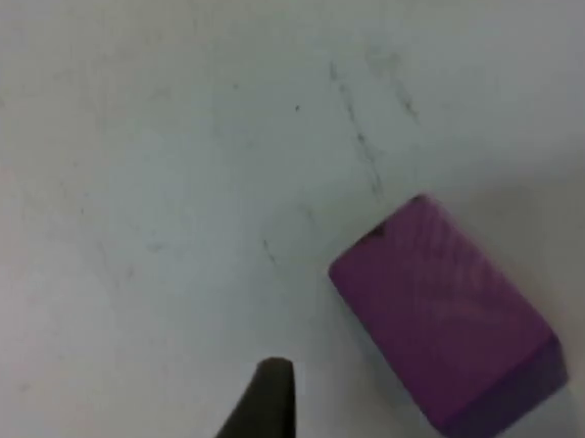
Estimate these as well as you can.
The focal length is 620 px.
Which is the closer of the two, the block at (448, 318) or the spot at pixel (313, 430)?
=> block at (448, 318)
Work out how far the spot at pixel (506, 212) is from the camera's viewpoint. Answer in centimeters. Number only.
=> 14.4
Which has the larger distance to the camera, the spot at pixel (439, 419) or the spot at pixel (202, 280)?
=> spot at pixel (202, 280)
I want to know how far the spot at pixel (338, 74) is from the camera. Answer in centimeters. Number only.
=> 13.7
